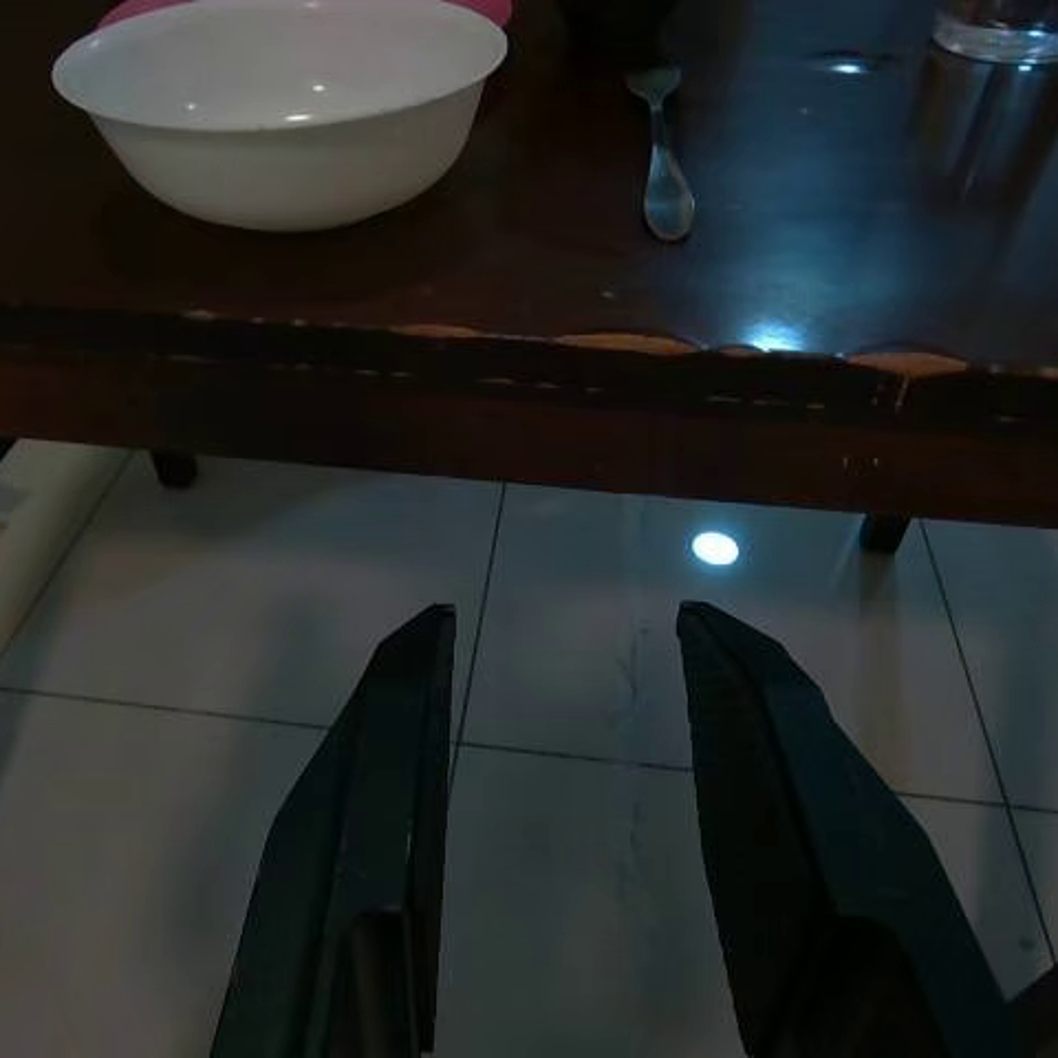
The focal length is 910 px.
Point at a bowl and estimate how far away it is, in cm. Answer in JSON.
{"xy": [278, 104], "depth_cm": 35.6}
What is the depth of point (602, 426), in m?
0.253
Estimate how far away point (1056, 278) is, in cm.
26.9
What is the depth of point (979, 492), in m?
0.250
